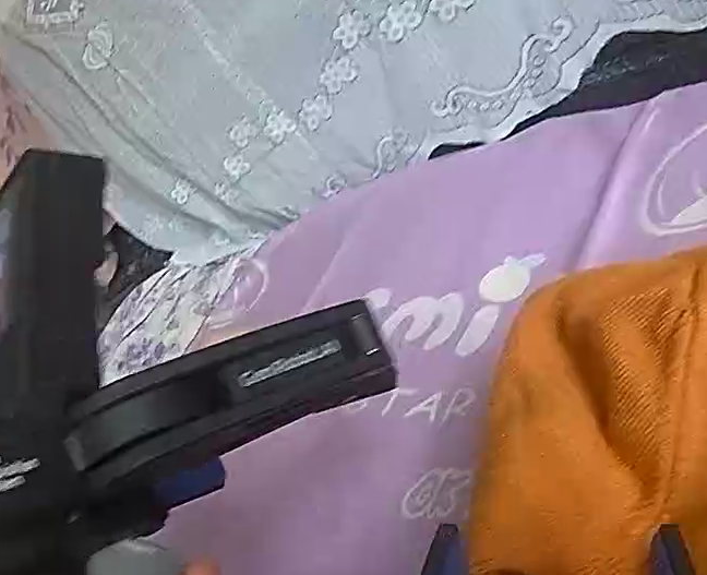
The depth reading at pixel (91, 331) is 165 mm.
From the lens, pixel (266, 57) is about 754 mm away.
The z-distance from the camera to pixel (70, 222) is 177 mm.
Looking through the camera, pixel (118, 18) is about 824 mm away.
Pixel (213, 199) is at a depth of 964 mm.
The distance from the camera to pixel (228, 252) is 1001 mm.
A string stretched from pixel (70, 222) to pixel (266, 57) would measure 628 mm.
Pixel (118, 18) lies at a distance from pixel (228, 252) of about 383 mm.
